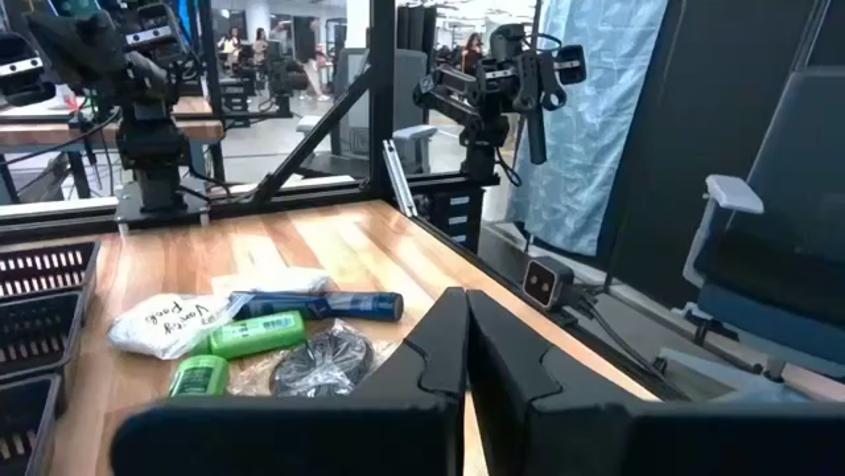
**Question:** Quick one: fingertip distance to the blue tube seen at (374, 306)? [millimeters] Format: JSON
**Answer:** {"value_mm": 342}

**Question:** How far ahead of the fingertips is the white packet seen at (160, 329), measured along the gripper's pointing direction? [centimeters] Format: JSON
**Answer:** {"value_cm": 23.2}

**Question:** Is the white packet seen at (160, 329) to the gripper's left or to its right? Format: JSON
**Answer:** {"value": "left"}

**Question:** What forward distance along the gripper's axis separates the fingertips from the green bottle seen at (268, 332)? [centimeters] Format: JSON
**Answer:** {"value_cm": 23.9}

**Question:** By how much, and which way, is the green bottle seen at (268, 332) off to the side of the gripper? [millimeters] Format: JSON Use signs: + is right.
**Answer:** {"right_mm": -153}

